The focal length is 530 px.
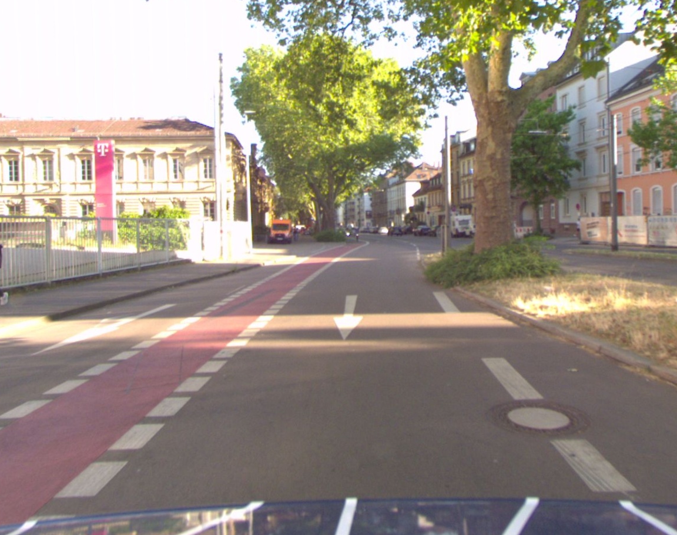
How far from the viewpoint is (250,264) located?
2526cm

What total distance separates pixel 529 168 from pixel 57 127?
1742 inches

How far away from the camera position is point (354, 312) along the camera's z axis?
34.9ft

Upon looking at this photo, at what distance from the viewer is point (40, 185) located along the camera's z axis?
4882 centimetres

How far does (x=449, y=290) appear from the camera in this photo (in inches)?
498

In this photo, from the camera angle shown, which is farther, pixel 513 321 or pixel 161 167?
pixel 161 167

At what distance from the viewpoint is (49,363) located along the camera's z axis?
7561 mm

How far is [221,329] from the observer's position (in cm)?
945

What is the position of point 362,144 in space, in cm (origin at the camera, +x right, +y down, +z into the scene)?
(263, -1303, 5565)

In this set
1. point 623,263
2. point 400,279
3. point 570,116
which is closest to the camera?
point 400,279

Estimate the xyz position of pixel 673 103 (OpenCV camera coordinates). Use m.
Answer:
(23.80, -11.66, 36.63)

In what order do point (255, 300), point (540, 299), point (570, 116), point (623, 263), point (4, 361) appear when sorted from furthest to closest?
point (570, 116)
point (623, 263)
point (255, 300)
point (540, 299)
point (4, 361)

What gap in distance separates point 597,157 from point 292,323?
4513 centimetres

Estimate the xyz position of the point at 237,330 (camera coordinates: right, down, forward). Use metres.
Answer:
(-1.72, 1.05, 9.33)

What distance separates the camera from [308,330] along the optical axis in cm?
896

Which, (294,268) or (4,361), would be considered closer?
(4,361)

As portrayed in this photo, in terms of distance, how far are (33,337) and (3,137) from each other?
156 ft

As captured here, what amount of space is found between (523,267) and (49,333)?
394 inches

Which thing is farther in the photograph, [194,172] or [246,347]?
[194,172]

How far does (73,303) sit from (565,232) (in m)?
49.5

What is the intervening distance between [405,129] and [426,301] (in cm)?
1237

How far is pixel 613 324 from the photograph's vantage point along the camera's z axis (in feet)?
23.8

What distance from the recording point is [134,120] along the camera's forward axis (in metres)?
53.0
